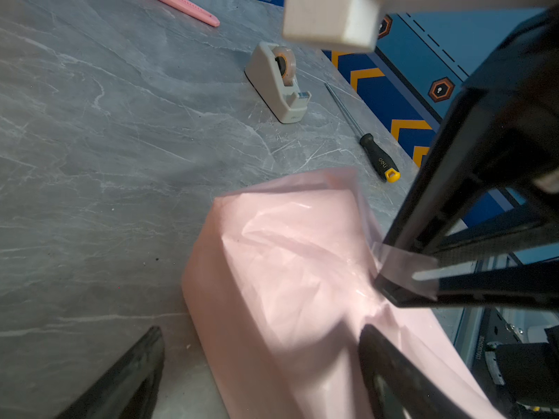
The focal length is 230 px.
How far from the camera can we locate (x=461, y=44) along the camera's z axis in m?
0.50

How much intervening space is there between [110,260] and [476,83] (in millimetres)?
234

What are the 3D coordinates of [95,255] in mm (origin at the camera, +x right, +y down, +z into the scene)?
(-142, 33, 172)

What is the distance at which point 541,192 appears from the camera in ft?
0.22

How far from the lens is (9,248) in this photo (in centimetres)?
14.8

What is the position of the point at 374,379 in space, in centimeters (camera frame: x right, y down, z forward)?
(3.3, 5.7, 8.8)

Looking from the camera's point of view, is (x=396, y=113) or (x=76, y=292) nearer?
(x=76, y=292)

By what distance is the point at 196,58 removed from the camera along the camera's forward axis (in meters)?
0.34

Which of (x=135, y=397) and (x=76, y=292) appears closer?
(x=135, y=397)

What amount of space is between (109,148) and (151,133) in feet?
0.15

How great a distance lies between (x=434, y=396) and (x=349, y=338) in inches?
1.29

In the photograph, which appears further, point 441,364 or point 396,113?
point 396,113

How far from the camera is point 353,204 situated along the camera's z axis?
0.12 m

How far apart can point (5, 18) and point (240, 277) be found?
1.184 feet

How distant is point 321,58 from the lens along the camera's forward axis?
0.58 meters

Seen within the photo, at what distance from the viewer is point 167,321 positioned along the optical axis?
0.18 metres

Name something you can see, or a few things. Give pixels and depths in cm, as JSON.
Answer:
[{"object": "paper", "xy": [280, 271], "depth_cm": 9.6}]

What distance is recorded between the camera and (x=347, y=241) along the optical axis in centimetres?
11.5
